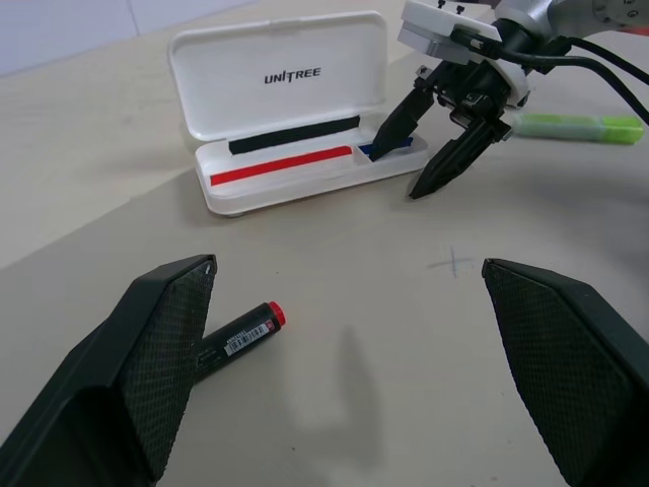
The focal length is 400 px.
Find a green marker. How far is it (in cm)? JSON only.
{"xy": [579, 128], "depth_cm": 36.5}
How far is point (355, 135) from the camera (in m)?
0.355
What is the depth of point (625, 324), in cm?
6.6
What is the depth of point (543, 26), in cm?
27.3
